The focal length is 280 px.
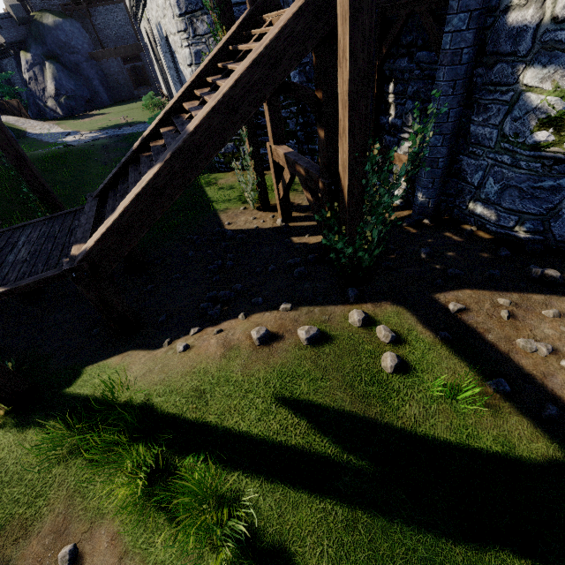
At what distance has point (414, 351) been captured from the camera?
441cm

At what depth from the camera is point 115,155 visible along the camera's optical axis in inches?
750

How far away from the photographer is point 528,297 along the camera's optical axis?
16.0 ft

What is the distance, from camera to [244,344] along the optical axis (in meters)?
4.49

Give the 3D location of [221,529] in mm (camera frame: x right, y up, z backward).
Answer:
(-619, -2489, -2850)

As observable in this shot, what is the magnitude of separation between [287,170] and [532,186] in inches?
208

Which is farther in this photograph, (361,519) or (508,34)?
(508,34)

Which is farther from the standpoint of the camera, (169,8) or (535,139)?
(169,8)

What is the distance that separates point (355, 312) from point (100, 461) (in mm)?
4172

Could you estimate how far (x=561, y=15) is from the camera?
417 cm

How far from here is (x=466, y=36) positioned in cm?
504

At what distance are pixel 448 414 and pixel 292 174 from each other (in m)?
6.25

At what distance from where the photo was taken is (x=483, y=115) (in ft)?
18.6

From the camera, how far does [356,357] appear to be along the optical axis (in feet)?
14.3

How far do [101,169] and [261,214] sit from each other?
1211cm

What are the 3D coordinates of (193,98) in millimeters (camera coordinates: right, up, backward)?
(-2046, 4245, -6516)

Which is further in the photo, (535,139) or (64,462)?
(535,139)

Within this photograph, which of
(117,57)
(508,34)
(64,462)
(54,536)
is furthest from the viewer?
(117,57)

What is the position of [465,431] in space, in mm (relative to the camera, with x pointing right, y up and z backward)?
(2353, -1911, -3629)

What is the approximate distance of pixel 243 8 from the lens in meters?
9.84

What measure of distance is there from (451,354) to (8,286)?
733cm

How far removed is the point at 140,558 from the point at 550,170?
8.35 metres

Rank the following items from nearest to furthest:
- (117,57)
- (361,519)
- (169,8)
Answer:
(361,519)
(169,8)
(117,57)
